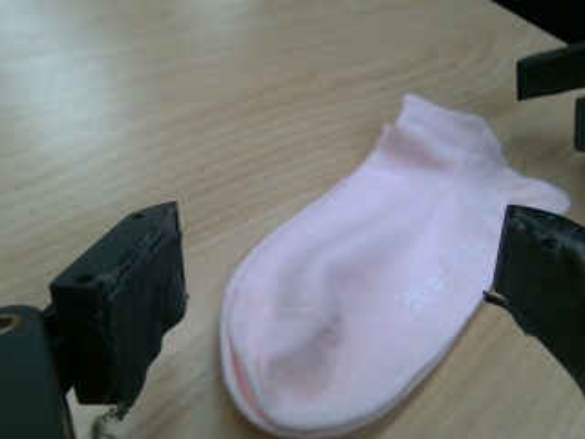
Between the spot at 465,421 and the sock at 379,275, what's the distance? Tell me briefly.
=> Estimated: 2.2in.
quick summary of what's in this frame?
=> A pair of light pink ankle socks lies stacked on a light wood-grain table between the black jaws of a gripper.
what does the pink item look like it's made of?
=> soft knit fabric
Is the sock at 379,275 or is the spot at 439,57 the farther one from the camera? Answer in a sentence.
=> The spot at 439,57 is farther.
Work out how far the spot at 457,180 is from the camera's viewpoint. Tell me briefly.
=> About 7.9in.
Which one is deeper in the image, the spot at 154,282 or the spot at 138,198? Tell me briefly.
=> Looks like the spot at 138,198.
